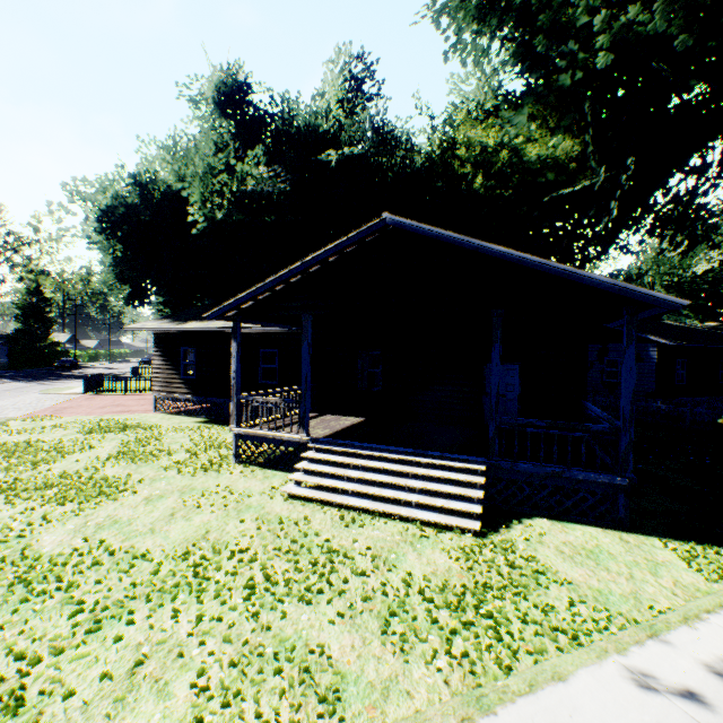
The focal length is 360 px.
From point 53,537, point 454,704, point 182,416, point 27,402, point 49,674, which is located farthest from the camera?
point 27,402

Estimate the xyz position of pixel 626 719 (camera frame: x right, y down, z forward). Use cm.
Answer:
(246, 332, 336)

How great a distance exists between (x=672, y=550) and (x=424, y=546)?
4483 millimetres

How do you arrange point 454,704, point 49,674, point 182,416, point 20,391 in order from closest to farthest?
point 454,704
point 49,674
point 182,416
point 20,391

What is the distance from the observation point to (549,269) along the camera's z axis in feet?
23.8

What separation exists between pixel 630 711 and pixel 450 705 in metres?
1.71

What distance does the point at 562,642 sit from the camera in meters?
4.37

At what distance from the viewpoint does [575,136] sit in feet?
56.9

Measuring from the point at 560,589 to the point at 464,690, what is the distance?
99.8 inches

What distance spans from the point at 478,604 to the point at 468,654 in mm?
830

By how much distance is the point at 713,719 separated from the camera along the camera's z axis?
3.38m

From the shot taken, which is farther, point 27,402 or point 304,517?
point 27,402

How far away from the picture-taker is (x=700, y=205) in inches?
921

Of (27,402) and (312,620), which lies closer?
(312,620)

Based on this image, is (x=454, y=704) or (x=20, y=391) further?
(x=20, y=391)

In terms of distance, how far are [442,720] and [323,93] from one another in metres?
32.0

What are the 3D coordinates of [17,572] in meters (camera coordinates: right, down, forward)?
(-5.20, 3.19, 5.47)

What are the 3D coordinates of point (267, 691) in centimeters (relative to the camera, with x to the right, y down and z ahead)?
(-95, 333, 365)

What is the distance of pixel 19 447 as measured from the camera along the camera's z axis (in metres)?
12.2

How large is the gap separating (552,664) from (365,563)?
284 centimetres

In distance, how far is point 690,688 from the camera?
12.1 ft

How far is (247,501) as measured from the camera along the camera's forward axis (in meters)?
8.29

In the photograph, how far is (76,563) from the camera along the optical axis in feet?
18.5
